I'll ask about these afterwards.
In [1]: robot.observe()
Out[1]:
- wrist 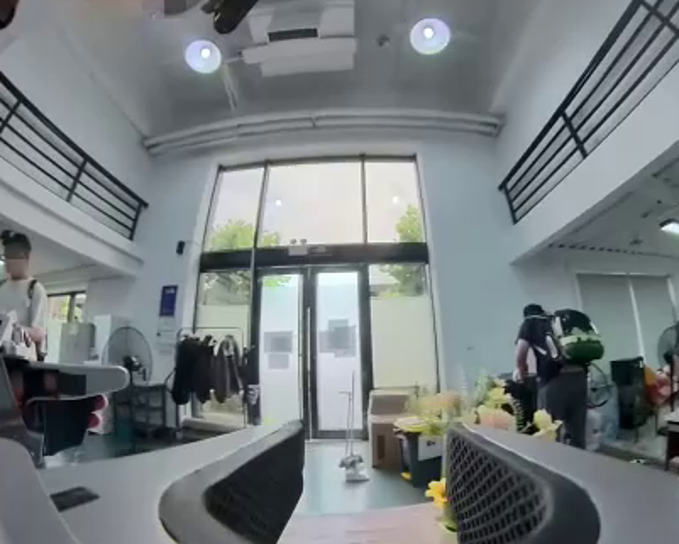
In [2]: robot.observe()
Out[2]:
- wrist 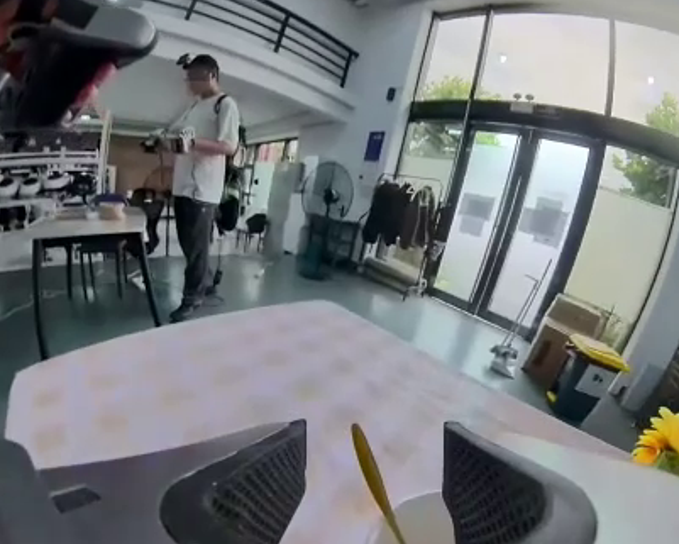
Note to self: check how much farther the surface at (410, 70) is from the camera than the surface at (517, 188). 0.64 m.
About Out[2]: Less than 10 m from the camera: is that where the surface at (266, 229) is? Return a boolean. True
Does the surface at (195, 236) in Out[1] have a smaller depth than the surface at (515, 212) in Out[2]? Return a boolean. False
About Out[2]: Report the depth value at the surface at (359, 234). 3.77 m.
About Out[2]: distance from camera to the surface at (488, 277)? 2.73 m.
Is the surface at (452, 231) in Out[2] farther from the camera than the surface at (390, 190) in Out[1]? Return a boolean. False
